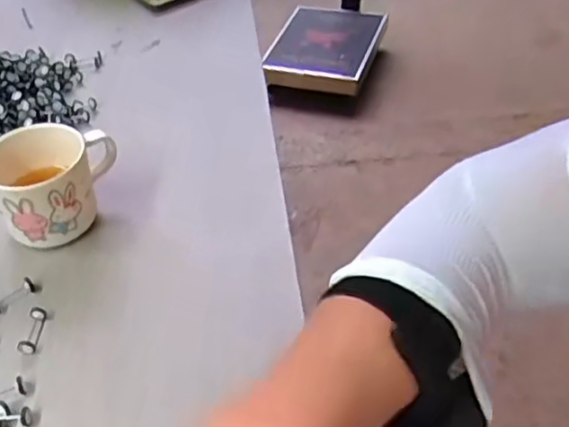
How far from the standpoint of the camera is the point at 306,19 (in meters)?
2.042

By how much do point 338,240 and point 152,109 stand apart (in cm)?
74.2

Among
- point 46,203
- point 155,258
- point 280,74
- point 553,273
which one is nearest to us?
point 553,273

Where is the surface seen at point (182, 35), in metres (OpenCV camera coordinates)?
(-0.112, -0.194, 0.698)

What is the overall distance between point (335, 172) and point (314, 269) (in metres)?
0.382

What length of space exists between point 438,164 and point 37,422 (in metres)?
1.382

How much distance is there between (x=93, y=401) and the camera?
0.365m

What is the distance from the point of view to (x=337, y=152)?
5.455 feet

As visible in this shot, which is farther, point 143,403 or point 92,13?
point 92,13

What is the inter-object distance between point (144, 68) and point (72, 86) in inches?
4.61

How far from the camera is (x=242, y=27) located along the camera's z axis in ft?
2.144

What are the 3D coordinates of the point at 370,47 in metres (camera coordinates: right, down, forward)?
(0.246, -0.485, 1.943)

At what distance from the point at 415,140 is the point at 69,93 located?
1.153 meters

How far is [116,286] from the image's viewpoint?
0.439 m

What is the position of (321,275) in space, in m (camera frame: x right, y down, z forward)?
(0.068, 0.119, 1.275)

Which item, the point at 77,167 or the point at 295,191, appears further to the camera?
the point at 295,191

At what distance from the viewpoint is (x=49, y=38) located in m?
0.704

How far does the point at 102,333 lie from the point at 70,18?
1.444 feet

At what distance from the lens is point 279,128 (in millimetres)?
1716

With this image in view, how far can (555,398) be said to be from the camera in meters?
1.162

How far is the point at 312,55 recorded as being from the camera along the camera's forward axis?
1.851 meters

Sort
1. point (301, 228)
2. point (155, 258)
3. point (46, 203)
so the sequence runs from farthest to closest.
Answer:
point (301, 228), point (155, 258), point (46, 203)

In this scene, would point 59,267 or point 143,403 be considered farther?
point 59,267
